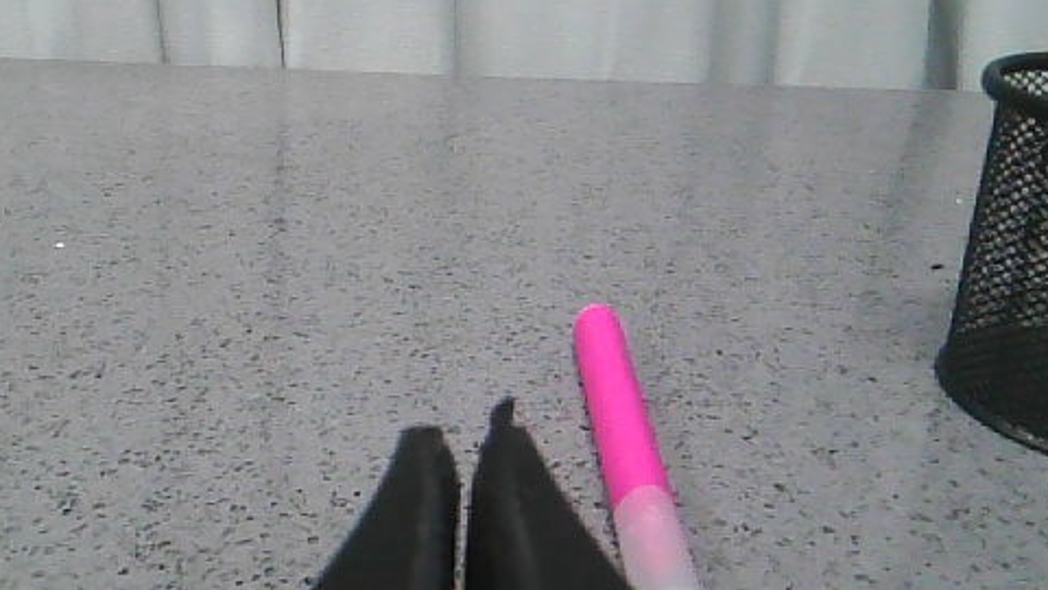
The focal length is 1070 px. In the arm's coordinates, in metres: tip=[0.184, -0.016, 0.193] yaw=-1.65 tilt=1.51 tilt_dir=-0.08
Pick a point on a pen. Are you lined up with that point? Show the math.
Pen: pixel (658, 567)
Spot straight below the gripper: below the image
Error right in the image ~ 0.048 m
Error up in the image ~ 0.091 m
Image right, in the arm's axes = (cos(yaw), sin(yaw)) = (cos(-1.65), sin(-1.65)) = (-0.079, -0.997)
Image up, in the arm's axes = (-sin(yaw), cos(yaw)) = (0.997, -0.079)
Move = error right * image right + error up * image up = 0.048 * (-0.079, -0.997) + 0.091 * (0.997, -0.079) = (0.087, -0.055) m
New position = tip + move = (0.184, -0.016) + (0.087, -0.055) = (0.271, -0.071) m
Length of the move = sqrt(0.087**2 + (-0.055)**2) = 0.103 m
Lined up (within 0.02 m)? 0.103 >= 0.02, so no
